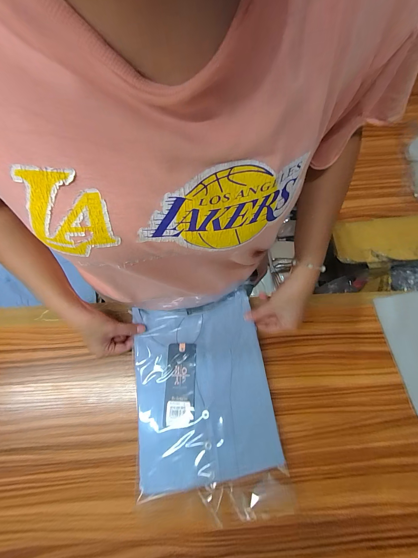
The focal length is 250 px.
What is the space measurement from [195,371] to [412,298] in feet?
1.45

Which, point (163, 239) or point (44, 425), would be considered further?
point (44, 425)

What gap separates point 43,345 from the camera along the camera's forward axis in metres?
0.43

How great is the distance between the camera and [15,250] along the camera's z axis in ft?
1.06

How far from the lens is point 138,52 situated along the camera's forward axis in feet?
0.42

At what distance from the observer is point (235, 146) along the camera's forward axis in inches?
6.19

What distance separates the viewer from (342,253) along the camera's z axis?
505 millimetres

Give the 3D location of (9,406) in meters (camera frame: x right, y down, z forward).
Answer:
(-0.320, 0.205, 0.394)

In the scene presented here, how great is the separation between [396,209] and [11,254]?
0.72 meters

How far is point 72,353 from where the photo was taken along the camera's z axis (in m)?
0.42

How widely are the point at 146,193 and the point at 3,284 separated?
1.00 meters

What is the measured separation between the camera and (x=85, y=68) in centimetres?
12.7

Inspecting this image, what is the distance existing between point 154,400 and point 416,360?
465 mm

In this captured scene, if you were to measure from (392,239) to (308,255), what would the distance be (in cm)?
29.8

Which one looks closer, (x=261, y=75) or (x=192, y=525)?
(x=261, y=75)

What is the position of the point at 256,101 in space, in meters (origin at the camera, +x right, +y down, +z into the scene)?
(0.028, -0.104, 0.144)

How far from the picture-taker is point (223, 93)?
0.14 m

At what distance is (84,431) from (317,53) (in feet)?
1.67

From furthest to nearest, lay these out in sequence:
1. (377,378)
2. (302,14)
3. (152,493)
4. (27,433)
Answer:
(377,378), (27,433), (152,493), (302,14)

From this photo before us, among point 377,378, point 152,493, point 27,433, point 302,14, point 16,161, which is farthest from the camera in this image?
point 377,378

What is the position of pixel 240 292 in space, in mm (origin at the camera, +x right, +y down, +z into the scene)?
(56, 24, 437)

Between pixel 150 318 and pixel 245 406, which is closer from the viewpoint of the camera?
pixel 245 406

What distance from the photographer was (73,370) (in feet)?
1.35
